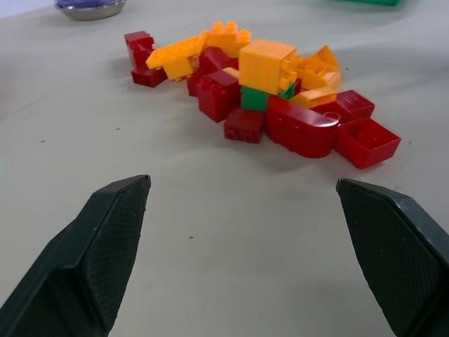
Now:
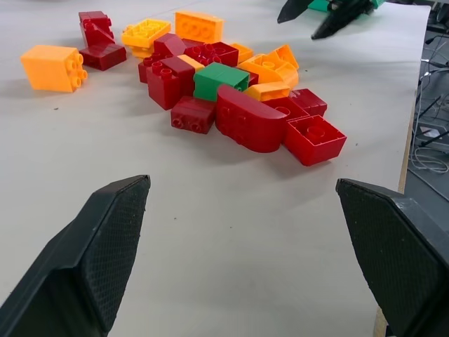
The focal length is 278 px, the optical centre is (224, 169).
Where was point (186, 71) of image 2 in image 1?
[234, 84]
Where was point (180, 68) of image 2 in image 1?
[228, 82]
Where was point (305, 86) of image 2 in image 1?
[350, 87]
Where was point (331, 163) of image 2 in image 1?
[384, 164]
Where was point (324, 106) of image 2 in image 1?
[371, 107]
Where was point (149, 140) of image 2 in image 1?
[204, 152]
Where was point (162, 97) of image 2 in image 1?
[213, 111]
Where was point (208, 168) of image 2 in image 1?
[263, 177]
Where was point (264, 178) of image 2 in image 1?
[318, 184]
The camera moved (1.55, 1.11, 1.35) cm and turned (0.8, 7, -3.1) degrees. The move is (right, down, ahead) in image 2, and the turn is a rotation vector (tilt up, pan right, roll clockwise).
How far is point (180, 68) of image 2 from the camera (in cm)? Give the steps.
In image 1: (228, 82)
Lens distortion: small
With the camera's turn undone = (228, 82) rotated by (-0.8, -7, 3.1) degrees = (199, 85)
Disparity in x = 199 - 180 = 19 px
Pixels from centre = 199 - 224 = -25 px
Depth = (focal length * move right - pixels from centre * move ahead) / disparity = (278 * 1.55 - (-25) * 1.35) / 19 = (430.9 - (-33.75)) / 19 = 464.65 / 19 = 24.5 cm
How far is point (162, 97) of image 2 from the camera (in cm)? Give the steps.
In image 1: (213, 111)
Lens distortion: small
With the camera's turn undone = (213, 111) rotated by (-0.8, -7, 3.1) degrees = (182, 113)
Disparity in x = 182 - 162 = 20 px
Pixels from centre = 182 - 224 = -42 px
Depth = (focal length * move right - pixels from centre * move ahead) / disparity = (278 * 1.55 - (-42) * 1.35) / 20 = (430.9 - (-56.7)) / 20 = 487.6 / 20 = 24.4 cm
